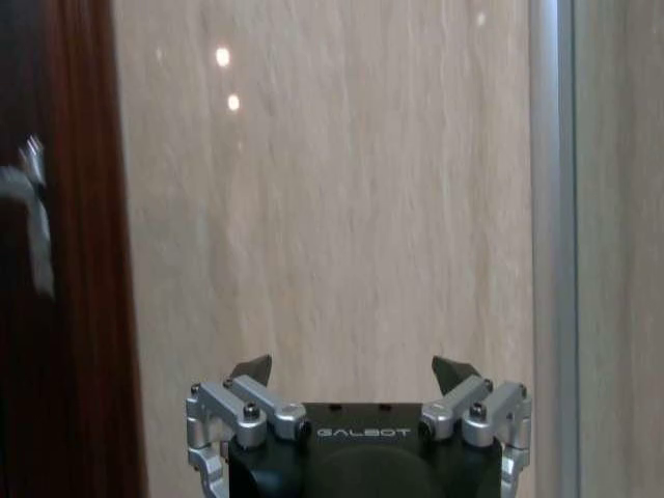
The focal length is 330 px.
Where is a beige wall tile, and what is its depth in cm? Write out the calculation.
Location: (332, 208)
Edge pixels: (131, 249), (530, 243)
Span in the image = sqrt((530 - 131)^2 + (249 - 243)^2) = 399 px
Actual span: about 47.2 cm
Distance = focal length * actual span / span in the image = 330 * 47.2 / 399 = 39.0 cm
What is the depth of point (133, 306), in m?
0.327
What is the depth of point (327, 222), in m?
0.372
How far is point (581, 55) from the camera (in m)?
0.396
